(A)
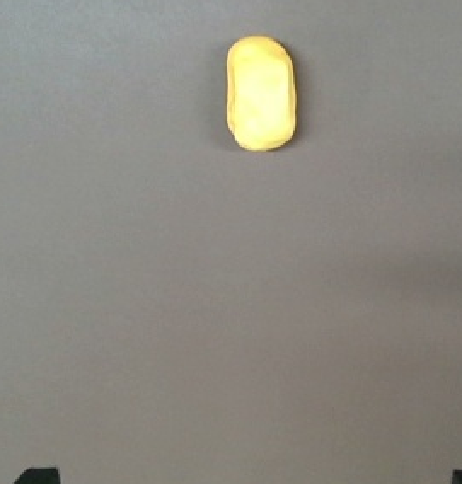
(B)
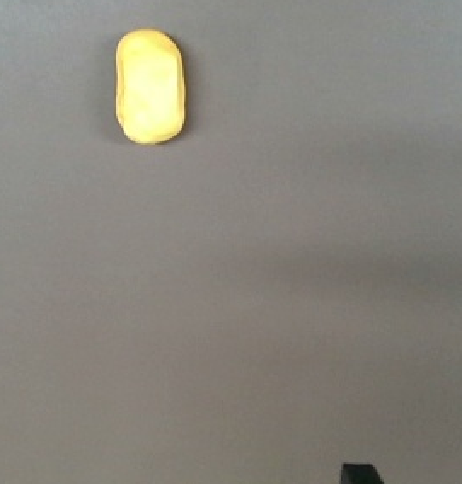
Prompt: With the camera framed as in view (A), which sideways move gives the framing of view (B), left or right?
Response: Right

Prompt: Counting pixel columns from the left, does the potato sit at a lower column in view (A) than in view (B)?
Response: No

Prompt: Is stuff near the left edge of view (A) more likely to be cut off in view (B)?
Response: Yes

